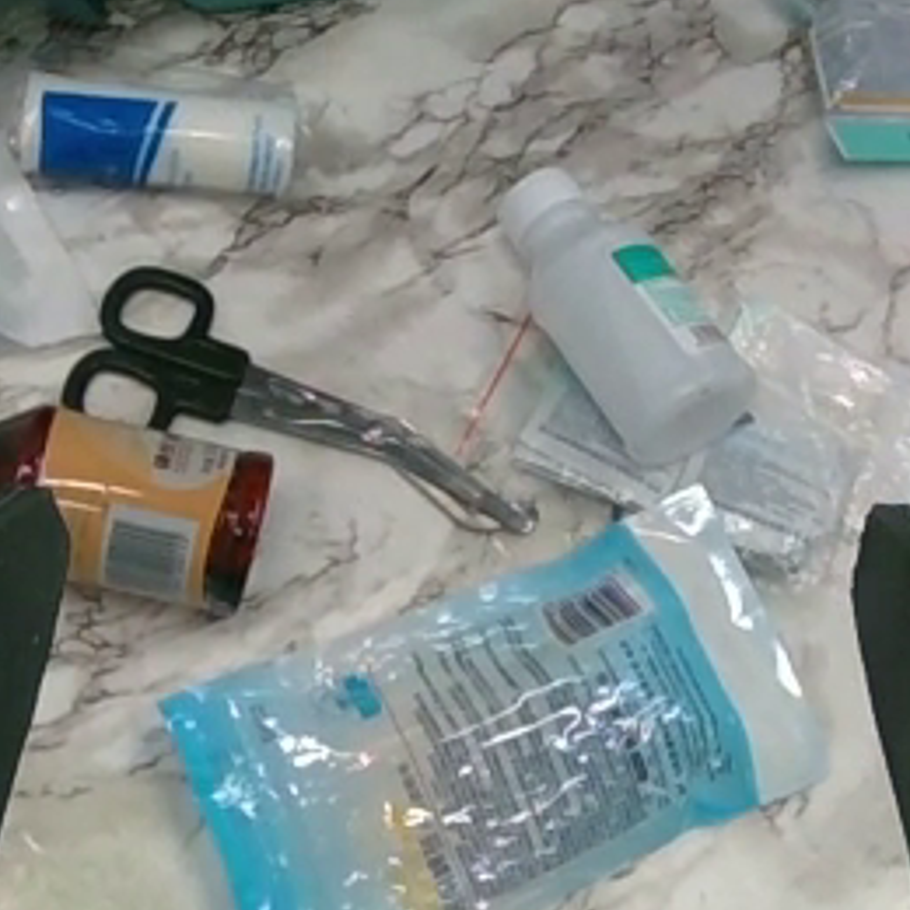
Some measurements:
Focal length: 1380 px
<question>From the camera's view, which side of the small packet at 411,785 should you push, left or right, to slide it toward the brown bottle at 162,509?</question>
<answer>right</answer>
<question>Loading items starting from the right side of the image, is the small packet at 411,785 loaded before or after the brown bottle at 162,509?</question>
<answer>before</answer>
